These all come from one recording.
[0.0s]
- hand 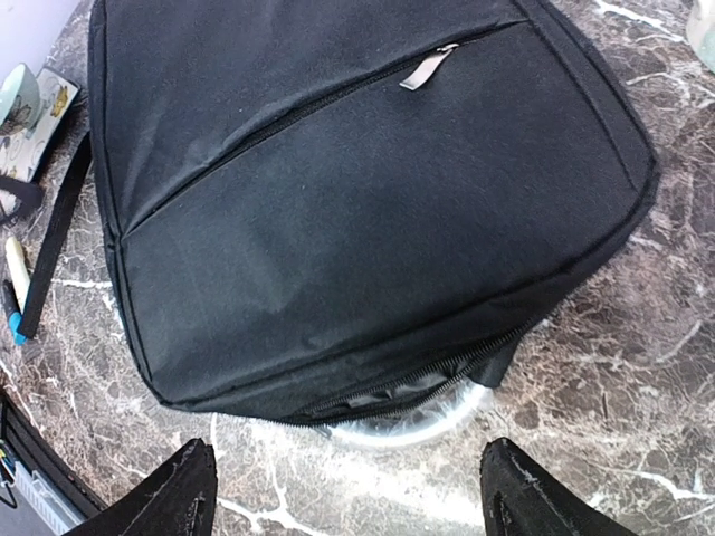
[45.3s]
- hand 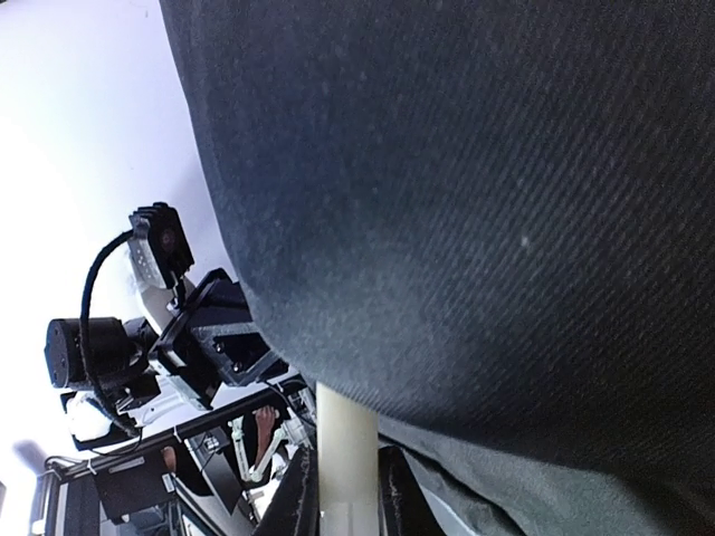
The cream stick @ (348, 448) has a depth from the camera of 8.1 cm.
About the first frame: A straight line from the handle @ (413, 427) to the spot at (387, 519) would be 6.8 cm long.
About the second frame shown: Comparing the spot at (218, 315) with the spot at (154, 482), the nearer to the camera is the spot at (218, 315).
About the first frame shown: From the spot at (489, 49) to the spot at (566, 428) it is 20.5 cm.
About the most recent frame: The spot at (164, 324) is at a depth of 25.3 cm.
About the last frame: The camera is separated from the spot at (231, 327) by 24.2 cm.
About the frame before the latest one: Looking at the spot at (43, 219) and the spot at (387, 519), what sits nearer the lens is the spot at (387, 519).
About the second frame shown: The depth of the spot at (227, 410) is 83.7 cm.
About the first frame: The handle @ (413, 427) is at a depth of 21.5 cm.
